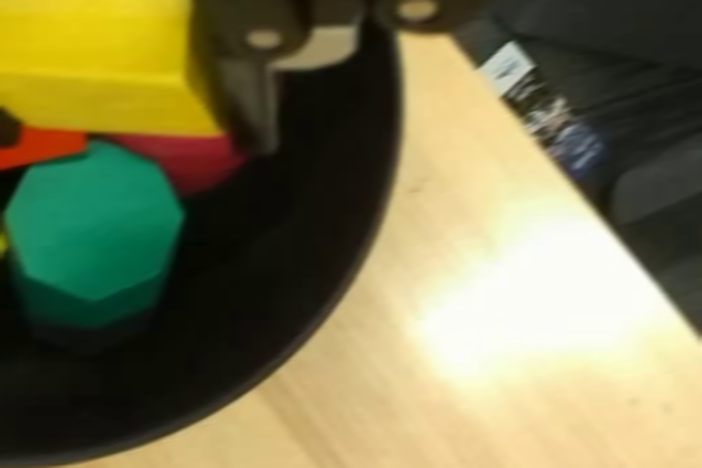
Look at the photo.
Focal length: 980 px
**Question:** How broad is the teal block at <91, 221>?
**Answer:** 4.2 centimeters

